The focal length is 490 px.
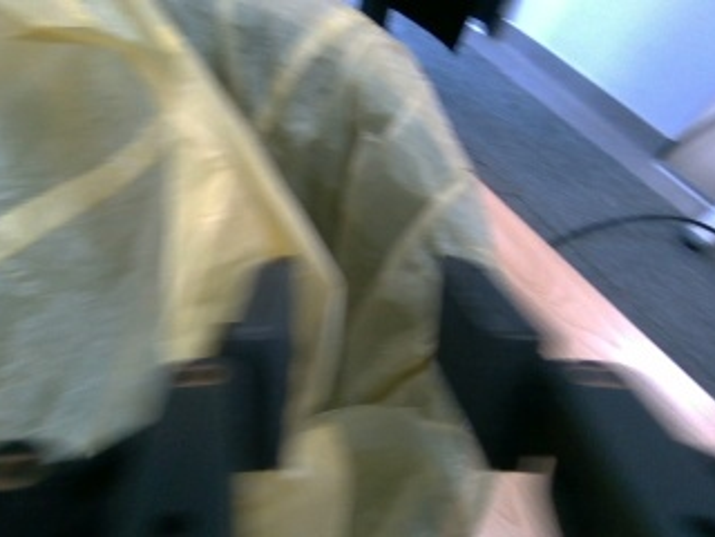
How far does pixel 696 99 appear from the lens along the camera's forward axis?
151.6 centimetres

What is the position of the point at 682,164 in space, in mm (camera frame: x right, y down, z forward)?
(1039, -334, 1627)

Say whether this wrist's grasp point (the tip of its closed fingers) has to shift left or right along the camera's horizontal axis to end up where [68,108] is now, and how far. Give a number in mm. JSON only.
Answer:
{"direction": "left", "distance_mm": 96}

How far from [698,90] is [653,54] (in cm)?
16.7

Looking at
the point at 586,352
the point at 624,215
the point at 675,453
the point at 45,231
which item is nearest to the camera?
the point at 675,453

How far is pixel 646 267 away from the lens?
1375mm

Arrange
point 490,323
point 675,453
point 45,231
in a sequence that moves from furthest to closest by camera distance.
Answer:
point 45,231
point 490,323
point 675,453

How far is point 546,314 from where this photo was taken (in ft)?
1.507

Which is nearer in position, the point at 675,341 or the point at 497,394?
the point at 497,394

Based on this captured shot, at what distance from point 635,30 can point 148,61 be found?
177.7 cm

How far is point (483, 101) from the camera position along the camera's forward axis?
1.650m

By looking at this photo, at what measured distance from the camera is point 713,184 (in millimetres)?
1596

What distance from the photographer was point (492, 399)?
7.7 centimetres

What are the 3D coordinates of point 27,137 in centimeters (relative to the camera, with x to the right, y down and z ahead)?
(-10.7, -4.3, 14.9)

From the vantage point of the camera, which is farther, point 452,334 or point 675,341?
point 675,341

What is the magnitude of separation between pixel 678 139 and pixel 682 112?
9.3 cm

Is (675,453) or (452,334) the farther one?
(452,334)

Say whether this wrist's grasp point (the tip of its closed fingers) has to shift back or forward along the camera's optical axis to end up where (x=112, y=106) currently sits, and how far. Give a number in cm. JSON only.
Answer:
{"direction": "forward", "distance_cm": 4.0}

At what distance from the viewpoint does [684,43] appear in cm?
146.1

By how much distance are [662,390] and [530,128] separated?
4.389 feet

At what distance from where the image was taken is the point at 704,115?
153.3 centimetres

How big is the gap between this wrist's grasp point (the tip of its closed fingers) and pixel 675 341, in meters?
1.402

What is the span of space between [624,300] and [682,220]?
15.08 inches

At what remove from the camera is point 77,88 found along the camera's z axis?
6.02 inches

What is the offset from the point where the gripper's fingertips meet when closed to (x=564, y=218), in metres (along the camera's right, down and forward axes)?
(0.583, -0.150, 1.310)

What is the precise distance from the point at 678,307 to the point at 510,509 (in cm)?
119.9

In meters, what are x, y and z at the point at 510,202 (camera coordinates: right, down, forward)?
(0.433, -0.188, 1.420)
